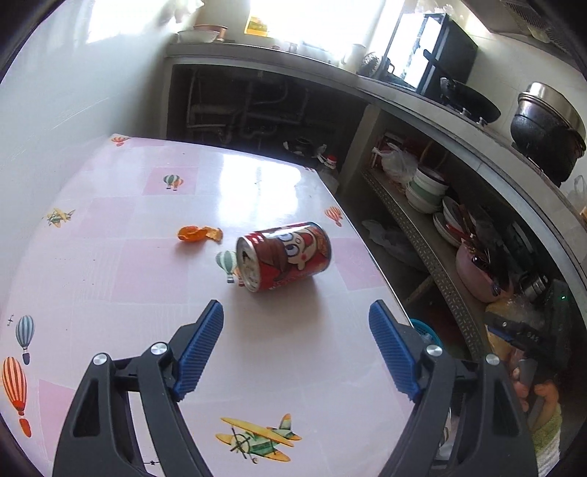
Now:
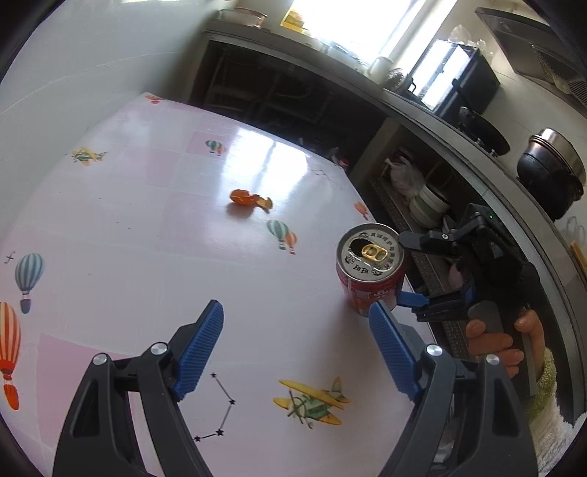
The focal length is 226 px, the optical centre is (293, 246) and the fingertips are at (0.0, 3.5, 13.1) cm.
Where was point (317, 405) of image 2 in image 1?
[262, 442]
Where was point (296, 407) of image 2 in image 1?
[239, 443]
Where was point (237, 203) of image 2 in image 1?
[185, 241]
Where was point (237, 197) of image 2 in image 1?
[183, 235]
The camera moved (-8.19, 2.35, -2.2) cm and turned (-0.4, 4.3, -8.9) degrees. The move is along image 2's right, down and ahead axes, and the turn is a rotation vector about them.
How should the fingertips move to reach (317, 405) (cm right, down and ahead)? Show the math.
Match in image 1: (262, 442)
Lens distortion: too large to triangulate
Estimated depth ≈ 15.7 cm
Right of the camera ≈ 2.0 cm
Down from the camera ≈ 13.4 cm
Offset = (right, down, depth) − fingertips = (2.0, 13.4, 15.7) − (0.0, 3.5, 13.1) = (2.0, 9.9, 2.6) cm
Between the fingers? no
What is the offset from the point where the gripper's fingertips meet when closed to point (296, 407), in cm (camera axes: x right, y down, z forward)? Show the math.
Match in image 1: (239, 443)
Lens distortion: too large to triangulate
Estimated depth ≈ 15.0 cm
Right of the camera ≈ 0.3 cm
Down from the camera ≈ 13.1 cm
Offset = (right, down, depth) − fingertips = (0.3, 13.1, 15.0) − (0.0, 3.5, 13.1) = (0.3, 9.6, 1.9) cm
Between the fingers? no
